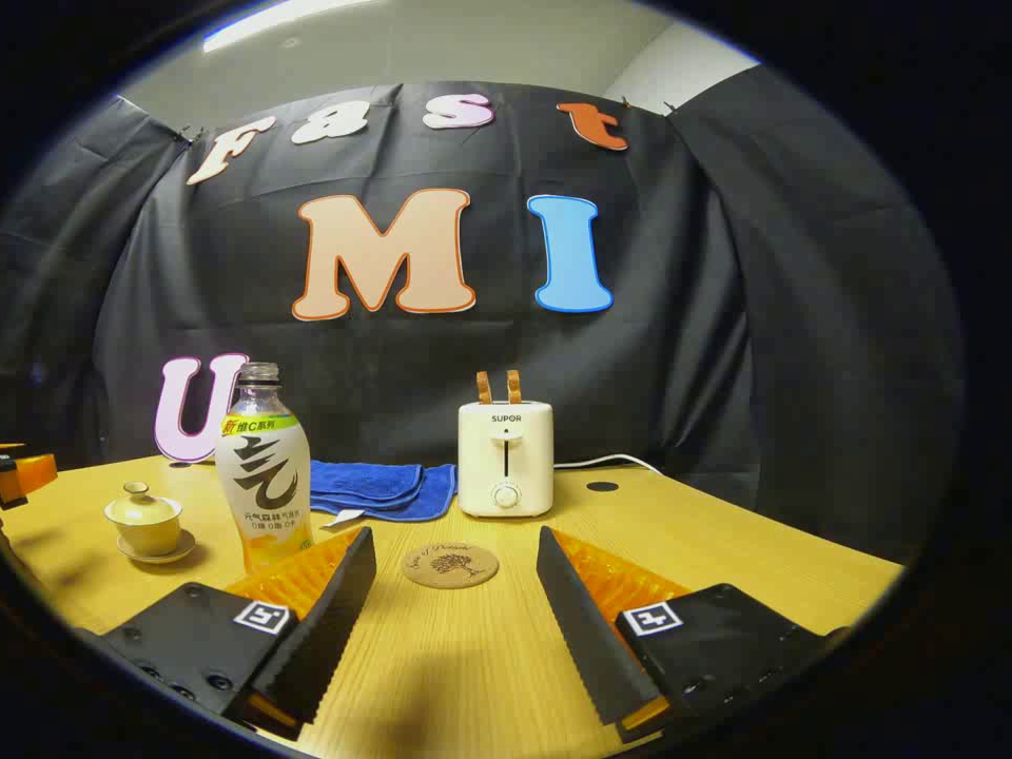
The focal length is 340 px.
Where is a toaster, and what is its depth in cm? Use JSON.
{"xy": [502, 428], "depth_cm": 40.9}
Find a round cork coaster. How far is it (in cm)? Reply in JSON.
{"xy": [446, 565], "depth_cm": 28.8}
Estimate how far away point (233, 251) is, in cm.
67.5
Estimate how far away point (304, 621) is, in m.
0.065
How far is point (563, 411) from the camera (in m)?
0.672
